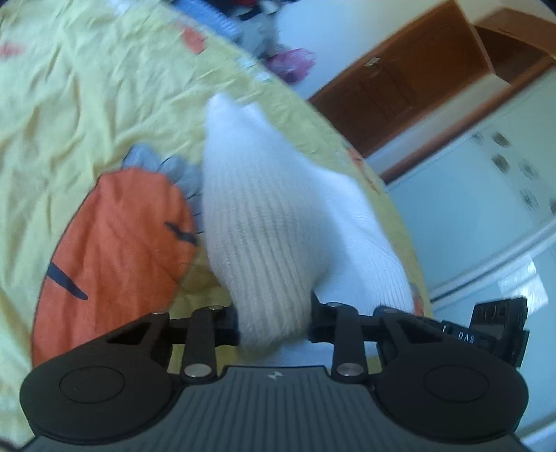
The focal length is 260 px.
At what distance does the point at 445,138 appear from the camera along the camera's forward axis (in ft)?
3.972

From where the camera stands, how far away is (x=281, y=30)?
168.0 cm

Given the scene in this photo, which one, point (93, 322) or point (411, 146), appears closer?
point (93, 322)

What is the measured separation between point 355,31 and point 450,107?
1248mm

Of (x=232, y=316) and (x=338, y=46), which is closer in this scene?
(x=232, y=316)

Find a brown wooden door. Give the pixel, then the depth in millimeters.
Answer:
[410,79], 1903 millimeters

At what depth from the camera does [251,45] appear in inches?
54.16

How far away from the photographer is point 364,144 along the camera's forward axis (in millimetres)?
2504

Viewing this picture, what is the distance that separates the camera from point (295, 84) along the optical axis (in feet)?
6.577

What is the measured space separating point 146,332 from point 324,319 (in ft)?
0.232

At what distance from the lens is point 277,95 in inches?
20.06

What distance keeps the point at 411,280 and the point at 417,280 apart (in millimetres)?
65

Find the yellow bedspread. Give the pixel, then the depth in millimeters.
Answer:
(86, 105), 159 millimeters

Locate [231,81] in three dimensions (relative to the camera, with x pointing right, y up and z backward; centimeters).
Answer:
(-7.1, 25.4, -38.4)

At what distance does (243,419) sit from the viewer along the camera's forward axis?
44mm

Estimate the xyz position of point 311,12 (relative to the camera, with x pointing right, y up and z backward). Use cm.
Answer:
(30.5, 178.3, -154.3)

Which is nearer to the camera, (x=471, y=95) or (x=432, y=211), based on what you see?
(x=432, y=211)

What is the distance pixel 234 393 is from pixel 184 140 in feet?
0.772

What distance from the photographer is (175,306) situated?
152 mm

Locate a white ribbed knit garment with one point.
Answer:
[263, 223]
